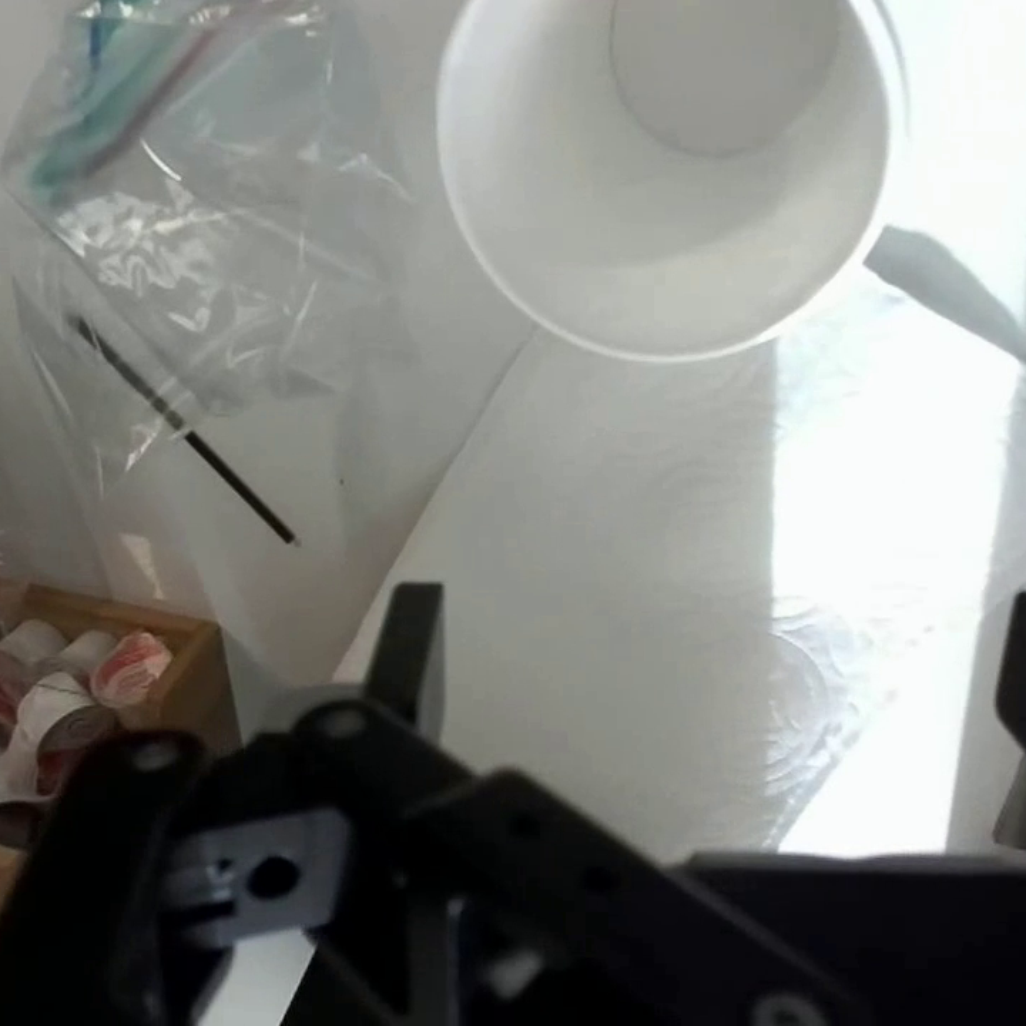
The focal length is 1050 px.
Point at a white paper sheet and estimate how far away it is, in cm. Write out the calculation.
Pixel: (717, 529)
Endpoints: (489, 408), (908, 658)
Size in pixels = sqrt((908 - 489)^2 + (658 - 408)^2) = 488 px
True size: about 17.9 cm
Depth = focal length * true size / size in pixels = 1050 * 17.9 / 488 = 38.5 cm
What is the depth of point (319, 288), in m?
0.362
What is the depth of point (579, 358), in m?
0.351
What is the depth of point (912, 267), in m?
0.307
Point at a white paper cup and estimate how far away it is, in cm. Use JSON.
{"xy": [671, 130], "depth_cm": 29.8}
